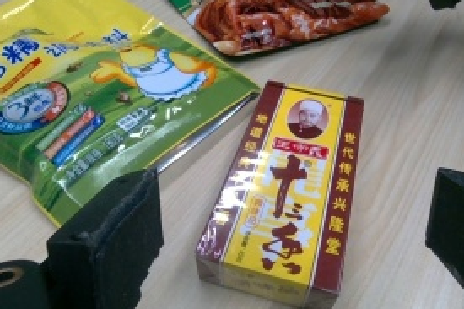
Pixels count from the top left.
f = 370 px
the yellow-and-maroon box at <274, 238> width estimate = 2.3 inches.
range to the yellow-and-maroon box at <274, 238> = 6.0 inches.
